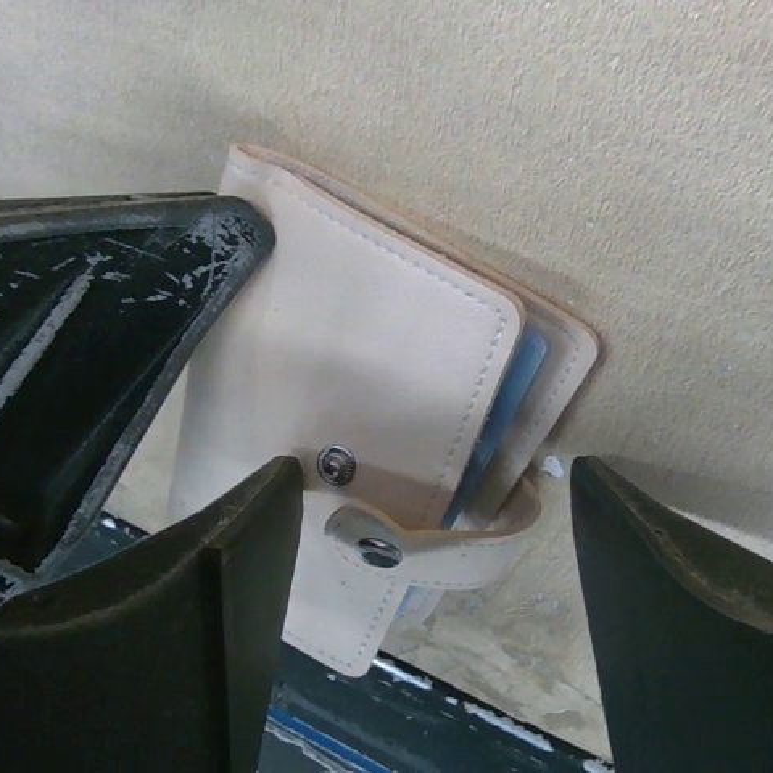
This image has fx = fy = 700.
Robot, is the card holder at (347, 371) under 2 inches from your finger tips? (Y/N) Y
